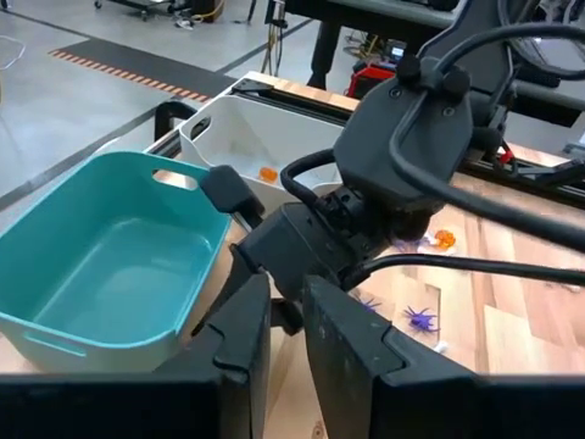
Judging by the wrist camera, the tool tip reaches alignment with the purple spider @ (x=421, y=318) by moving down.
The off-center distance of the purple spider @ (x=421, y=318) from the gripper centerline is 0.151 meters to the right.
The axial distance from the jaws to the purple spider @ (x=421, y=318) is 0.228 meters.
